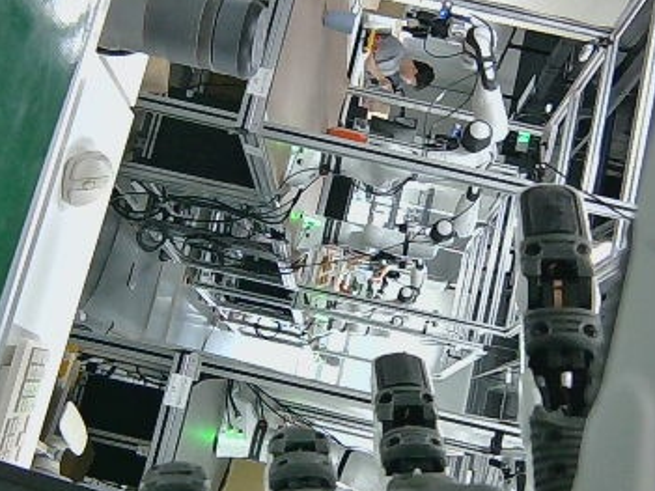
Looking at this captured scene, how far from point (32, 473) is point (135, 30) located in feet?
1.601

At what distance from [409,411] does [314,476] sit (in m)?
0.030

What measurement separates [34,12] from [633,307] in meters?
0.201

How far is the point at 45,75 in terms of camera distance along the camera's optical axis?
0.814ft

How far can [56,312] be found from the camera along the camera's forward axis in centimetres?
112.0

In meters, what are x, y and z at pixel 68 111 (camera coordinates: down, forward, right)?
(-0.042, 0.273, -0.080)

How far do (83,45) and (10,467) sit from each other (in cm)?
26.4

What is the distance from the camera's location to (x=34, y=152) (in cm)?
25.2

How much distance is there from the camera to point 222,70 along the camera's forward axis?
0.814 metres

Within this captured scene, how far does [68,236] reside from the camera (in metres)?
1.102

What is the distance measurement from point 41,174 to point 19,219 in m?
0.018

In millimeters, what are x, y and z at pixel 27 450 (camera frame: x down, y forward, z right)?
(253, 1070, -370)

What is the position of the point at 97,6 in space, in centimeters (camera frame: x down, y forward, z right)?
(-7.6, 27.9, -7.3)

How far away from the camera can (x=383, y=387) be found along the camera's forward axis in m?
0.234

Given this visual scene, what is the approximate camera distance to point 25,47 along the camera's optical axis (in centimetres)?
23.2

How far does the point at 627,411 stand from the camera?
0.229ft

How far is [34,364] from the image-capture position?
1.022 meters
